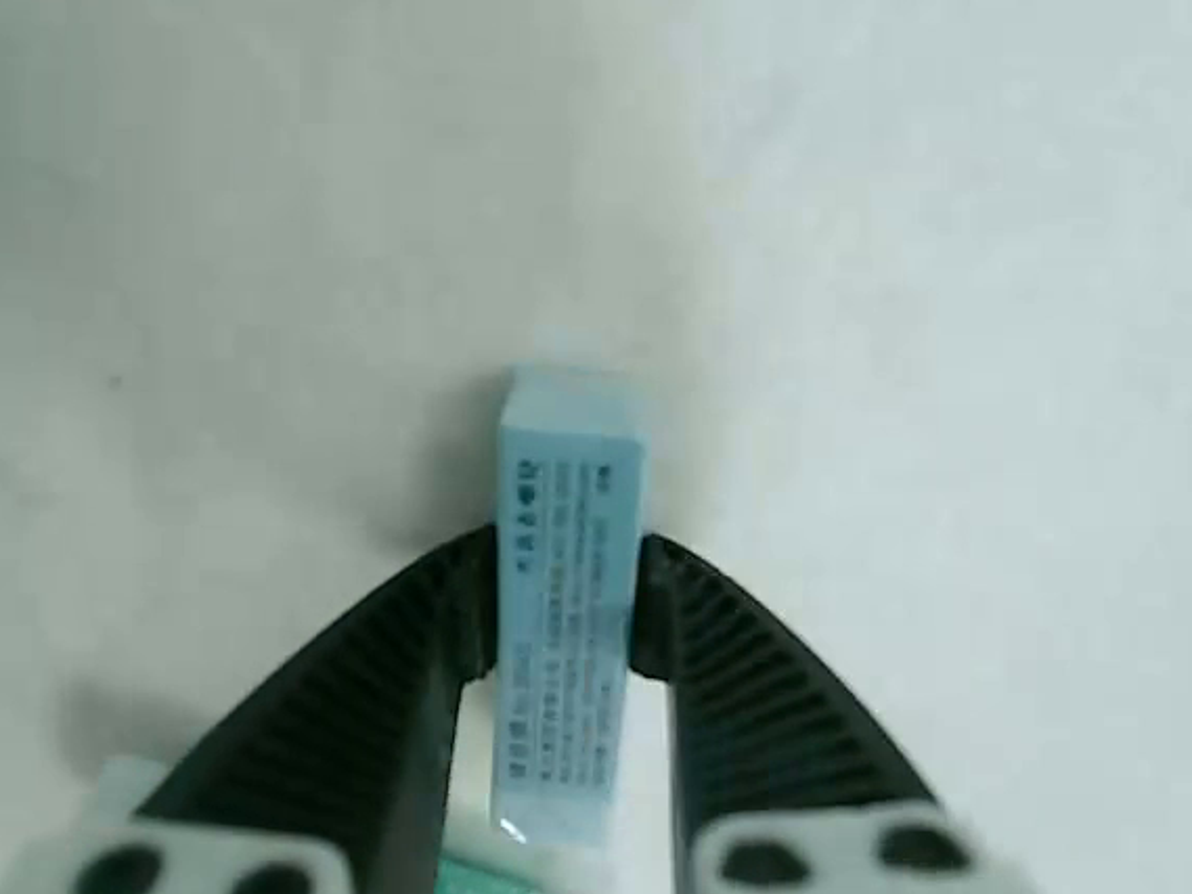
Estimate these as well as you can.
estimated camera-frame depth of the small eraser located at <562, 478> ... 5 in
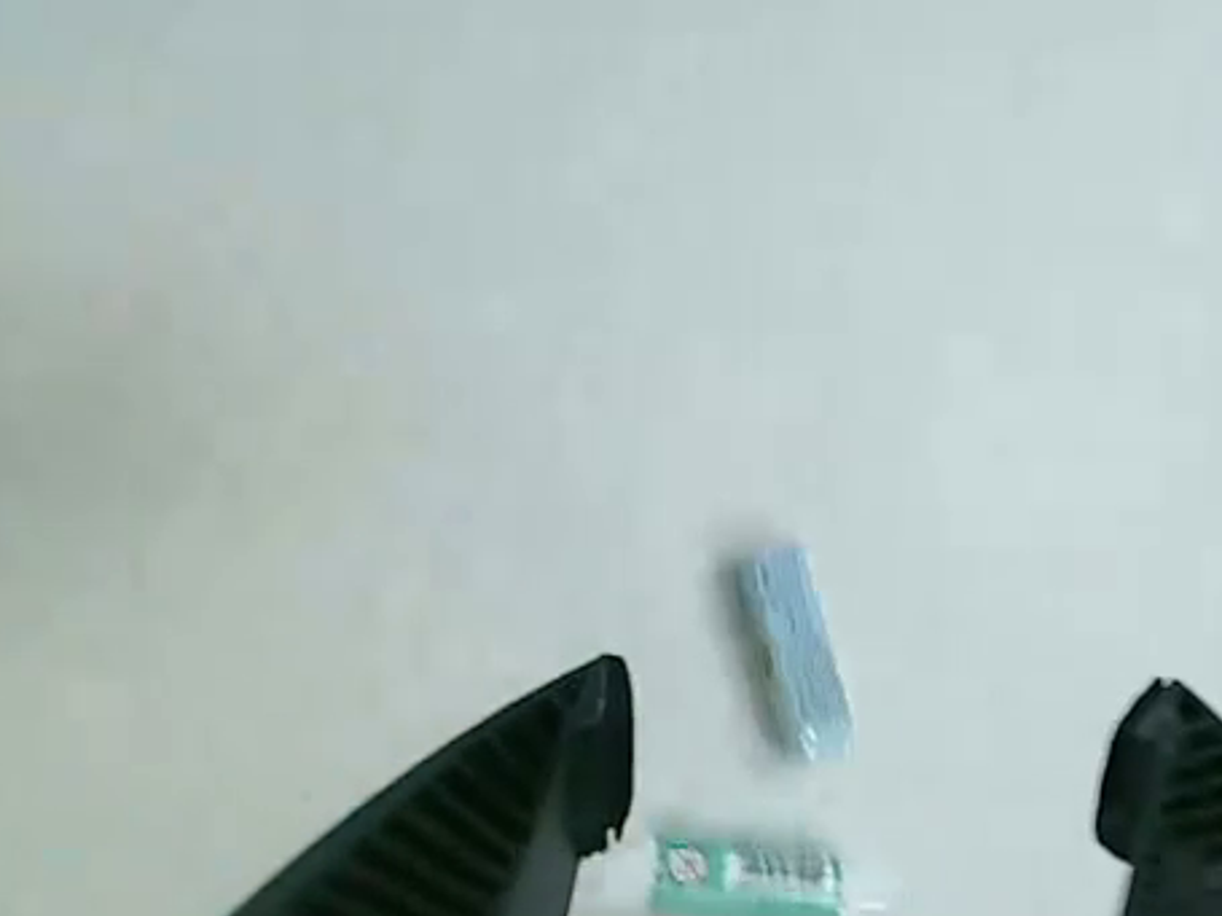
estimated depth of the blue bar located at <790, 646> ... 13 in
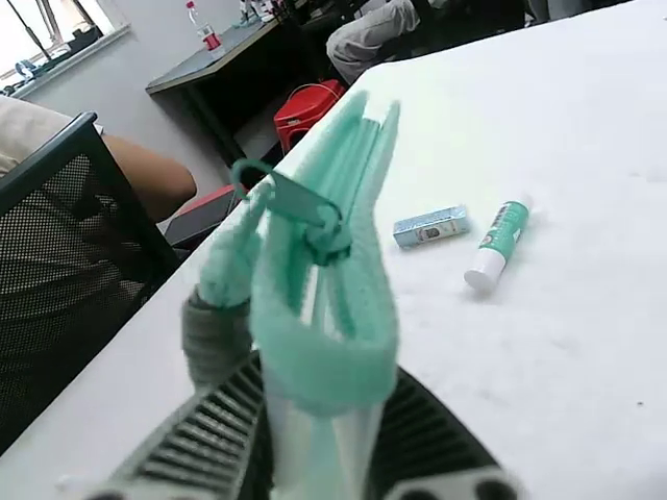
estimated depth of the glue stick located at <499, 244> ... 12 in
